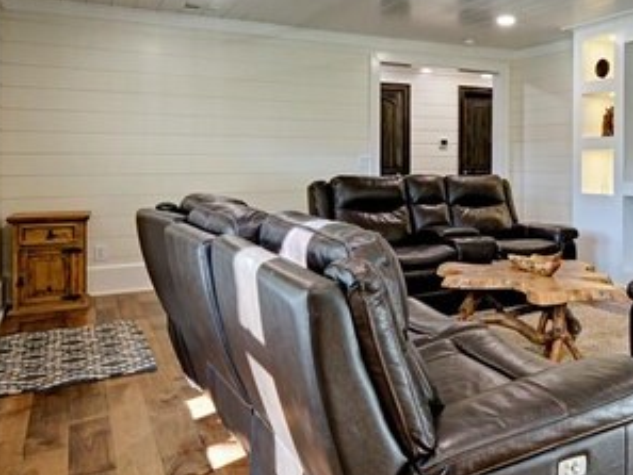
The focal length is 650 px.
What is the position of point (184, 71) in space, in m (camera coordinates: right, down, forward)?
(-1.12, -1.49, 6.03)

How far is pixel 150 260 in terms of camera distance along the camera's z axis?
3.28 m

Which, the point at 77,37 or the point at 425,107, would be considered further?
the point at 425,107

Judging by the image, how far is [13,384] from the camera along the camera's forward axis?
3792 mm

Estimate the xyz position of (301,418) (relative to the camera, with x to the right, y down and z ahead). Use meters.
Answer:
(-0.02, 0.38, 1.47)

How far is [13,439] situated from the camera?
10.2ft

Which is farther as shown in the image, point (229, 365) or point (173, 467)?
point (173, 467)

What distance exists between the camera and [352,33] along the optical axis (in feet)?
20.7

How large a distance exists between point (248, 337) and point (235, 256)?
0.21 meters

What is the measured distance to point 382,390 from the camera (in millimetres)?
1350

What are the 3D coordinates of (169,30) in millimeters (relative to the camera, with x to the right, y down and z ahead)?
(-1238, -1825, 5941)

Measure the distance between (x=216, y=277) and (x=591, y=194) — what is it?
4587 mm

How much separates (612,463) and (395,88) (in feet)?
25.4

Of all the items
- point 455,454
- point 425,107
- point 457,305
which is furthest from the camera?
point 425,107

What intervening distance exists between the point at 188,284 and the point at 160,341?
2154mm

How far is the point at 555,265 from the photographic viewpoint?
10.9ft

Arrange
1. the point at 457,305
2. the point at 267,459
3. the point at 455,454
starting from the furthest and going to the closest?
the point at 457,305
the point at 267,459
the point at 455,454

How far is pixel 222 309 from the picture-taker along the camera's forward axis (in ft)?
6.54

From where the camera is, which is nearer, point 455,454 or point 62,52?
point 455,454

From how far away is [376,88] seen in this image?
6564 millimetres

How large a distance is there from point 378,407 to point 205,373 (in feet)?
5.55

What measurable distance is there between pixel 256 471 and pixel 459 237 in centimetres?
315

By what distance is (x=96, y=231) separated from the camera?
19.6 ft
